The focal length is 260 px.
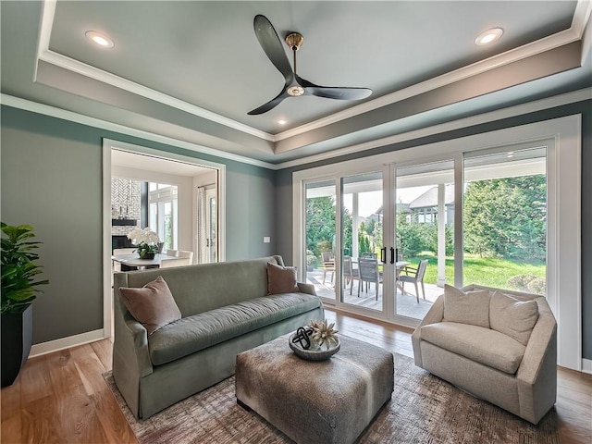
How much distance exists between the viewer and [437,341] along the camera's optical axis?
2232mm

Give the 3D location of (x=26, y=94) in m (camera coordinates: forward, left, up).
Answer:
(2.57, 2.69, 1.27)

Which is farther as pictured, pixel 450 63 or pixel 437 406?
pixel 450 63

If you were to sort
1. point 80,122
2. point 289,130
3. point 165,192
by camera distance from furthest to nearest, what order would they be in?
point 165,192 → point 289,130 → point 80,122

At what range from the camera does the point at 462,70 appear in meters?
2.63

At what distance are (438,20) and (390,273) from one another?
9.65 feet

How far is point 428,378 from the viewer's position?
2.31m

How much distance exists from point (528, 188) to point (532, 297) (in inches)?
50.2

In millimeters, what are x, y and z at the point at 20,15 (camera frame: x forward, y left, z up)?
(1635, 1743, 1309)

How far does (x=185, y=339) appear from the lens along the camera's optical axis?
2018 millimetres

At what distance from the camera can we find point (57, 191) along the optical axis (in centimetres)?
290

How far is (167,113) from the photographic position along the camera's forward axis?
321cm

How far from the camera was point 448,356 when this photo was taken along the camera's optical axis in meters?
2.18

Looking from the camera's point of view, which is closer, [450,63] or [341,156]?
[450,63]

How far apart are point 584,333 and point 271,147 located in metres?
4.56

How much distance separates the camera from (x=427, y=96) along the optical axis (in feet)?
9.50

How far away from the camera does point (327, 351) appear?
1.77 metres

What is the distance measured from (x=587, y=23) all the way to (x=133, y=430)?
14.2ft

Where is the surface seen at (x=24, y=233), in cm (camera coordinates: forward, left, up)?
(240, 253, -11)

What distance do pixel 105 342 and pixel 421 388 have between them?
11.2 ft

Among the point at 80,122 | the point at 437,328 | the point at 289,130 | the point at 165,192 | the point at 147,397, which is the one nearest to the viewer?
the point at 147,397

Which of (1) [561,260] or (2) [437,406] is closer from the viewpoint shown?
(2) [437,406]

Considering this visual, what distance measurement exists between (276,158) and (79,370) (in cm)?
398
